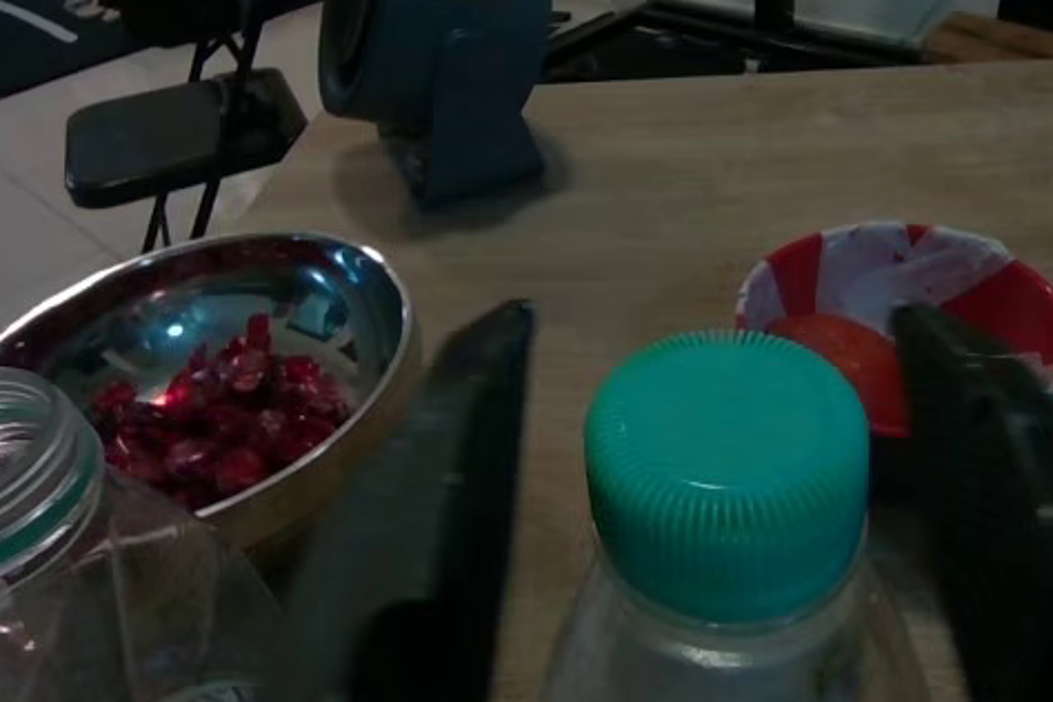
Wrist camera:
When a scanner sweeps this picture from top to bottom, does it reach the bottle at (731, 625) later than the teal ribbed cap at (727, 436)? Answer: yes
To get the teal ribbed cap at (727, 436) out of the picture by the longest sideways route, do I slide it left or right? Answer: left
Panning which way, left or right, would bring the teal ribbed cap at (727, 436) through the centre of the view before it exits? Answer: right
